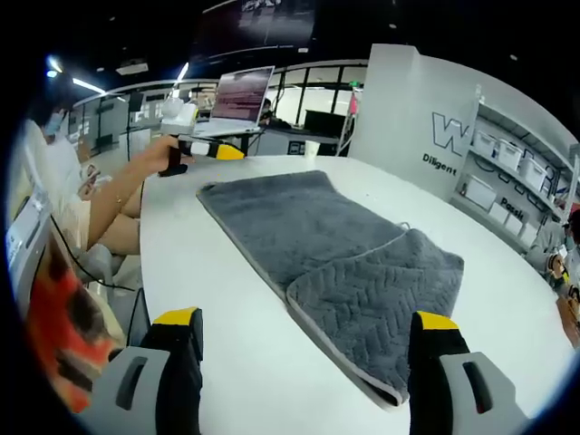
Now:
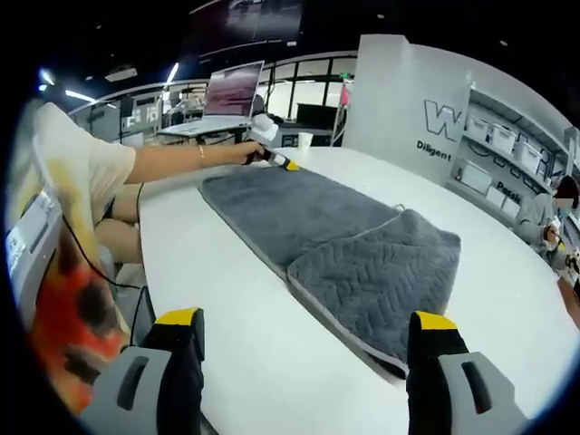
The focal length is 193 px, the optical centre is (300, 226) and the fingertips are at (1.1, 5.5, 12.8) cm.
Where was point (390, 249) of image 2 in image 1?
[392, 273]
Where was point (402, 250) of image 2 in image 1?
[405, 274]
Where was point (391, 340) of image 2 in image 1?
[387, 366]
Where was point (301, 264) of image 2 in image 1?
[301, 283]
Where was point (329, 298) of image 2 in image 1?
[327, 322]
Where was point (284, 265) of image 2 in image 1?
[283, 284]
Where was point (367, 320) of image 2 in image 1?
[364, 346]
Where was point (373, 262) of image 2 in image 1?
[374, 285]
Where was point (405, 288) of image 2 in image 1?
[404, 313]
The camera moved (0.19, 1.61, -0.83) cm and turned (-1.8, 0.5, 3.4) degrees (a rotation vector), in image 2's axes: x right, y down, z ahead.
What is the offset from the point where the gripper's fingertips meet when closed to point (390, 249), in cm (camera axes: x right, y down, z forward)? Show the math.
In image 1: (392, 273)
Lens distortion: too large to triangulate
Depth by eye ~ 27.6 cm
Right of the camera ~ 14.0 cm
Down from the camera ~ 3.6 cm
Offset = (right, down, depth) - fingertips = (14.0, 3.6, 27.6) - (1.1, 5.5, 12.8) = (12.9, -1.9, 14.8) cm
Between the fingers? no
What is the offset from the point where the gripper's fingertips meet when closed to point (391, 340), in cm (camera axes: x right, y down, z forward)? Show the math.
In image 1: (387, 366)
Lens distortion: too large to triangulate
Depth by eye ~ 15.3 cm
Right of the camera ~ 9.2 cm
Down from the camera ~ 11.5 cm
Offset = (right, down, depth) - fingertips = (9.2, 11.5, 15.3) - (1.1, 5.5, 12.8) = (8.1, 6.0, 2.5) cm
Between the fingers? no
